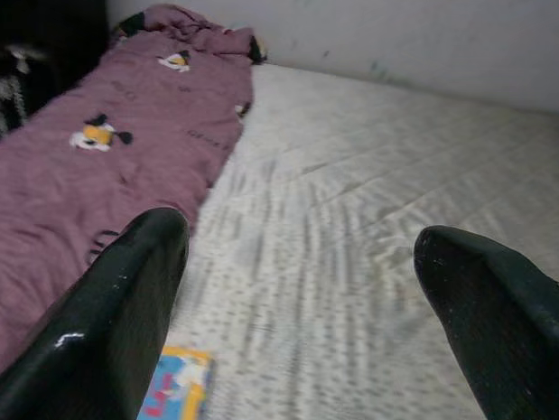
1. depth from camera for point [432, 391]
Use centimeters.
Measured from the camera, point [432, 391] is 44.2 centimetres away.
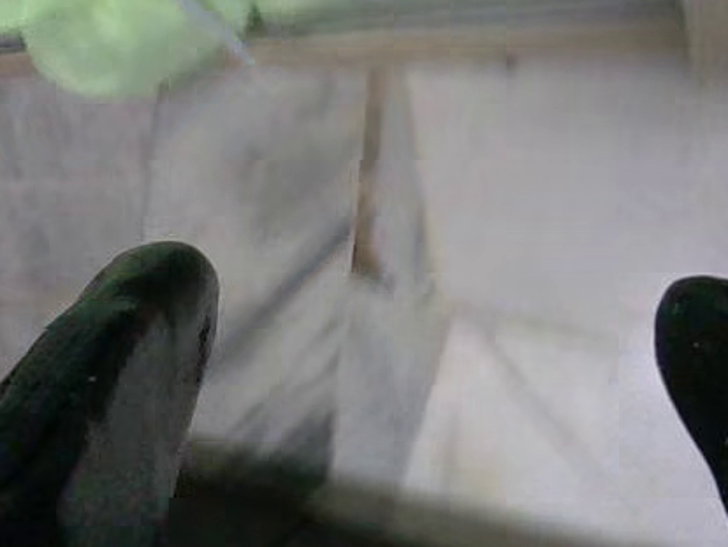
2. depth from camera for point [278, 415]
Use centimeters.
Measured from the camera, point [278, 415] is 79.8 centimetres away.
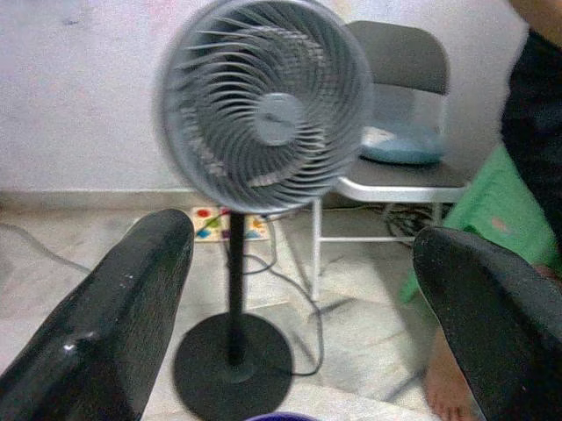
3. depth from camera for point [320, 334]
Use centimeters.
Measured from the camera, point [320, 334] is 96.2 centimetres away.
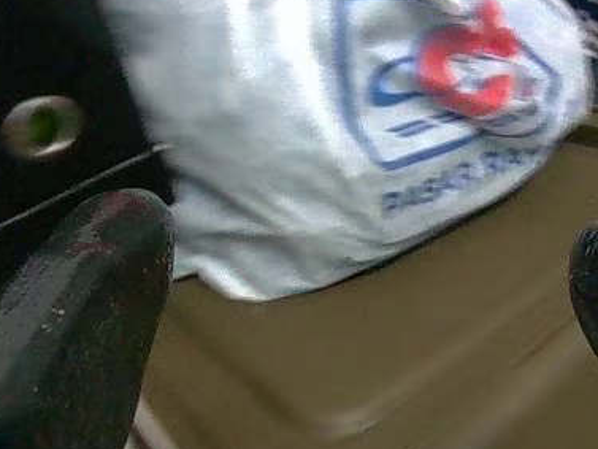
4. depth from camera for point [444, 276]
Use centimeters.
Measured from the camera, point [444, 276] is 35.5 centimetres away.
